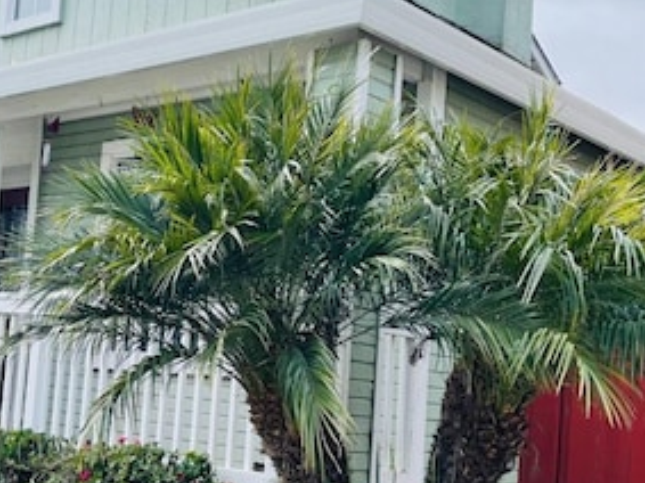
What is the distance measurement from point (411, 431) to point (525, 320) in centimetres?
246

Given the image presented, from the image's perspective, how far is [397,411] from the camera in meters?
6.13

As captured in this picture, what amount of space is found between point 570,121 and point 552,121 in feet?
0.66

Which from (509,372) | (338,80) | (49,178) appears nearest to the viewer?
(509,372)

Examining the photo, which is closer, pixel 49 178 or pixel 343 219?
pixel 343 219

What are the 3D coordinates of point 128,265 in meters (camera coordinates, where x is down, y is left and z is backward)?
(0.09, 0.77, -3.88)

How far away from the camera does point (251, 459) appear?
18.0 feet

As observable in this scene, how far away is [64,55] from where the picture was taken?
23.3 ft

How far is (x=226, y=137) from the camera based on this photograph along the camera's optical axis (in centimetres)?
402

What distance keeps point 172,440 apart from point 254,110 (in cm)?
235

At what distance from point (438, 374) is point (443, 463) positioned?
214 cm

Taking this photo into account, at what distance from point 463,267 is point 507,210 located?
280mm

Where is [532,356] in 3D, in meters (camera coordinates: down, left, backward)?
(0.43, -0.76, -3.75)

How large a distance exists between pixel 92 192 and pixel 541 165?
188 centimetres

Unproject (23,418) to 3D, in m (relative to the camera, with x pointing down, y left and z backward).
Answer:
(1.13, 1.91, -6.11)

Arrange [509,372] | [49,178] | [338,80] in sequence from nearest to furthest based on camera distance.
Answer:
[509,372], [338,80], [49,178]

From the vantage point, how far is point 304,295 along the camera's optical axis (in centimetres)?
410

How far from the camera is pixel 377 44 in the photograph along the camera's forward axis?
583 centimetres

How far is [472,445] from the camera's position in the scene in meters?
4.42

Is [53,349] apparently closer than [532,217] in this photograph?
No

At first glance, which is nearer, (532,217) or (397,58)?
(532,217)

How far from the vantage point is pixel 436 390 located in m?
6.63

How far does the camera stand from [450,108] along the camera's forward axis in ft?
21.9
